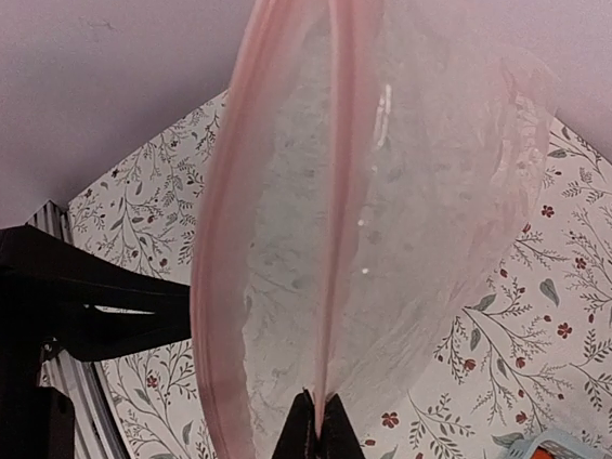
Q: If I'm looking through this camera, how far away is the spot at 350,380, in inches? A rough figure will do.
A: about 13in
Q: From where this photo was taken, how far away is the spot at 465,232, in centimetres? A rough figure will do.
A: about 38cm
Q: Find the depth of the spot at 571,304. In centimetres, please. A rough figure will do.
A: about 32cm
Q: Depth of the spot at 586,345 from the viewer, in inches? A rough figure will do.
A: about 11in
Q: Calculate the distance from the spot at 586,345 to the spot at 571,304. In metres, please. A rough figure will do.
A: about 0.05m
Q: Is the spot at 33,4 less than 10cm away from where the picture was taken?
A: no
